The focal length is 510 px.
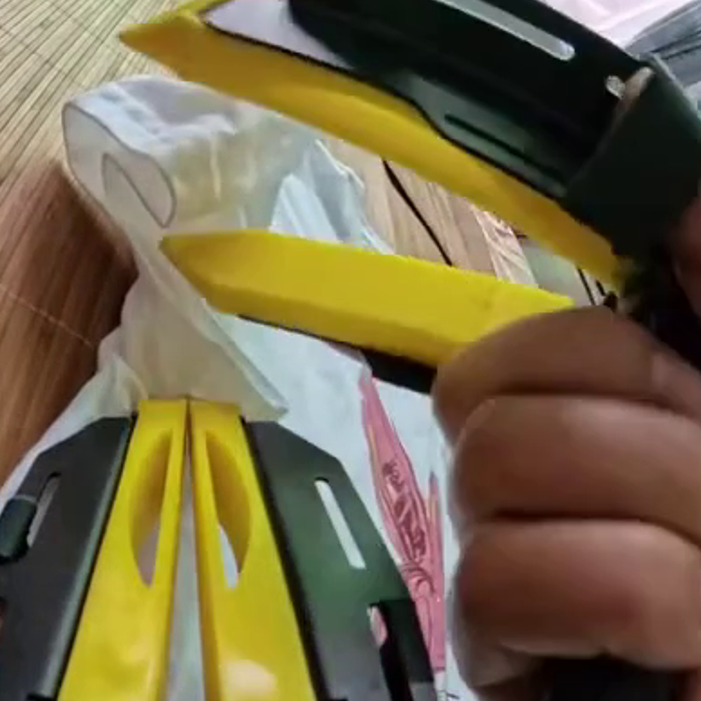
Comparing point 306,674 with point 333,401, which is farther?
point 333,401

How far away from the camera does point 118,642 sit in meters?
0.058

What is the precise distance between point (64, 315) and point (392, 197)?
2.062 ft

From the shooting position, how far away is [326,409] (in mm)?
334

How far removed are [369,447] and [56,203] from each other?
0.269 meters

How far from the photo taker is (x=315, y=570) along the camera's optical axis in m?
0.079

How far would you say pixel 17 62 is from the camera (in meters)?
0.203

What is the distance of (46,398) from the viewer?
0.511 feet

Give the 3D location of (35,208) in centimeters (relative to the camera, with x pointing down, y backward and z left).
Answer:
(-6.4, -18.1, 12.6)

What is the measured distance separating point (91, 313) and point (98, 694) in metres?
0.168

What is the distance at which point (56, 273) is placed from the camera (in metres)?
0.180

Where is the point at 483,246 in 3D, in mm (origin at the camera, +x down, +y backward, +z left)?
(-312, -1564, -410)

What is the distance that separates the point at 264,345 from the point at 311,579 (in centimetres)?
21.4

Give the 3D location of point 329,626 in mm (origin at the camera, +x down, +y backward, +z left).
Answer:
(41, -71, 1)

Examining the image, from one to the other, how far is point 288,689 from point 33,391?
5.58 inches

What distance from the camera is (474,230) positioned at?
1500 mm

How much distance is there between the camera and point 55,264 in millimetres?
181

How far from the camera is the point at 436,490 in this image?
18.09 inches

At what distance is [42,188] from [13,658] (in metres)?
0.201
